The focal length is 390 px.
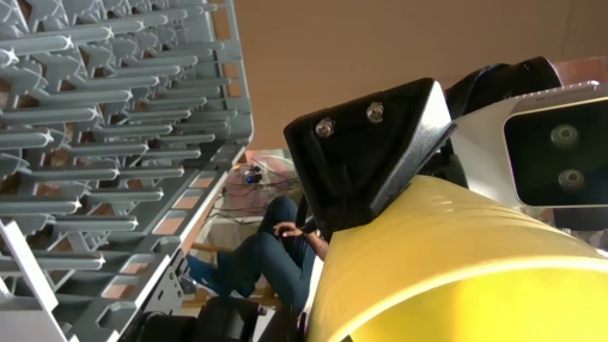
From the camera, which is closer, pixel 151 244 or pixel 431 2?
pixel 151 244

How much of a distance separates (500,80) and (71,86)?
1.282 feet

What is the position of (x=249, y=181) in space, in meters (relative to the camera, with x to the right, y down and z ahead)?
(-0.409, 0.078, 2.934)

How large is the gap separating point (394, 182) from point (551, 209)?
9.4cm

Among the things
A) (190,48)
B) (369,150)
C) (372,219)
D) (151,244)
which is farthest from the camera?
(190,48)

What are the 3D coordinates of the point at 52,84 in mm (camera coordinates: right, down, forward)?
(-233, -80, 362)

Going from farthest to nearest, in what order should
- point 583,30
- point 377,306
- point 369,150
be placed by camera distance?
point 583,30 > point 369,150 > point 377,306

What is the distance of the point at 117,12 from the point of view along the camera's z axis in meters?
0.45

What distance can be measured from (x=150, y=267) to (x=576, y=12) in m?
0.79

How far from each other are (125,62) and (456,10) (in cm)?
55.9

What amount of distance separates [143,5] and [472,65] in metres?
0.57

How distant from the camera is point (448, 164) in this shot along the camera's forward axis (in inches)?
6.25

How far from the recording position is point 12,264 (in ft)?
0.77

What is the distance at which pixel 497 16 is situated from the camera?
0.69 m

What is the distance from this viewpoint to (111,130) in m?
0.42

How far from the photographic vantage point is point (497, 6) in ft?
2.25

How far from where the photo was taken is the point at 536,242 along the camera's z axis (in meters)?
0.07

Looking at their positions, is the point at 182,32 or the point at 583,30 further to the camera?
the point at 583,30

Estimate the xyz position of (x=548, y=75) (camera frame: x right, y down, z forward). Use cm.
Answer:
(13.7, -5.3, 21.5)

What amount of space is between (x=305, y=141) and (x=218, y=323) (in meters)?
0.35

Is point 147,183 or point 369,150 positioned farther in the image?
point 147,183

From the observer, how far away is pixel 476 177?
6.39 inches

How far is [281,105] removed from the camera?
79.6 cm
